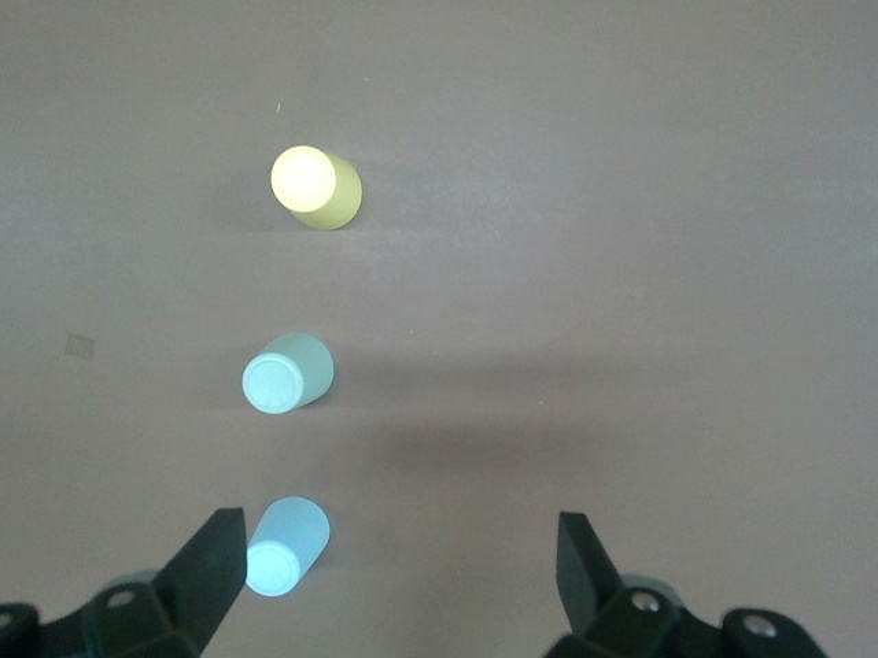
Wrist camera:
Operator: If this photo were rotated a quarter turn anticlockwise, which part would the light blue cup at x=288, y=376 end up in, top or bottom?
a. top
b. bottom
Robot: b
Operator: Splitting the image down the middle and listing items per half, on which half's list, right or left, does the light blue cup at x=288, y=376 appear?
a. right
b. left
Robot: b
